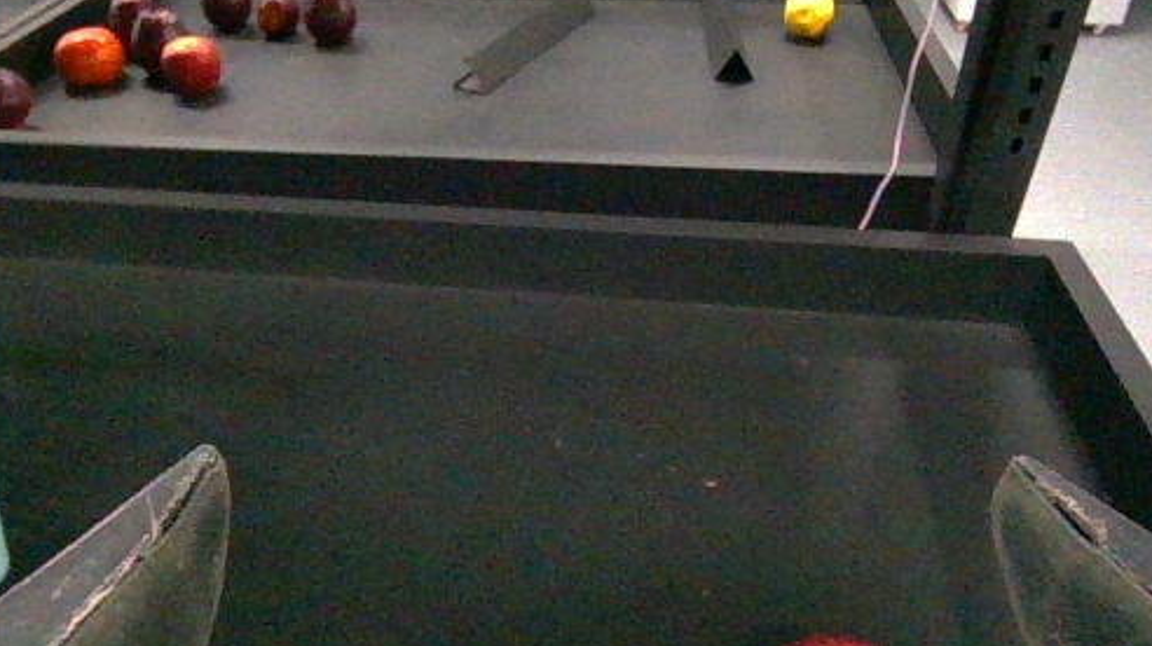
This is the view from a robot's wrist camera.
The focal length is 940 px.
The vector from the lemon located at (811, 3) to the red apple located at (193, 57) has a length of 0.84 meters.
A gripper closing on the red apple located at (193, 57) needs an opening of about 0.07 meters.
